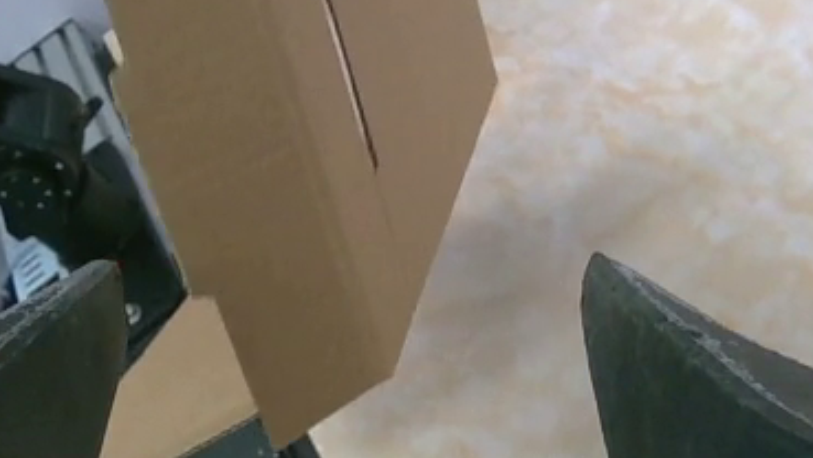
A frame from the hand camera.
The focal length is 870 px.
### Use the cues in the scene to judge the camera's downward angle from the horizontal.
51 deg.

